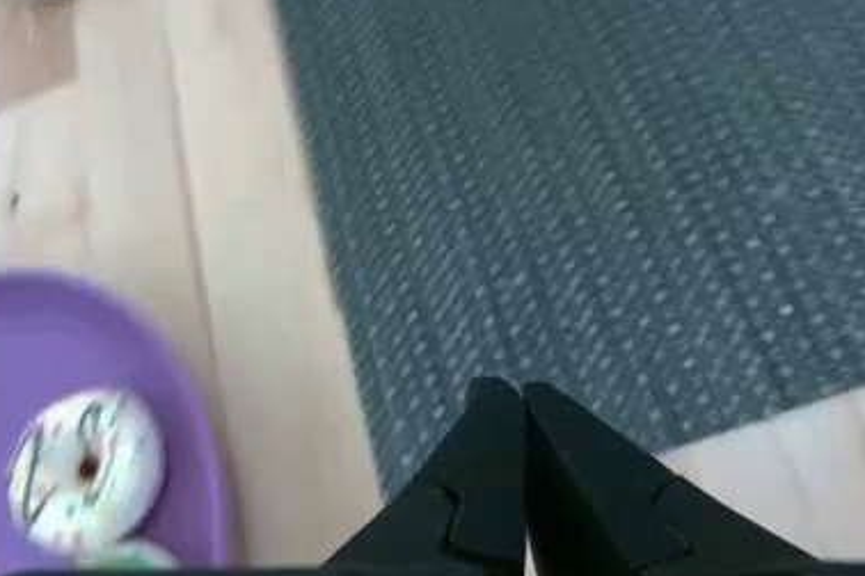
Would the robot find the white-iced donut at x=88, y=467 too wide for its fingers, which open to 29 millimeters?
yep
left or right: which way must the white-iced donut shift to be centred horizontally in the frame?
right
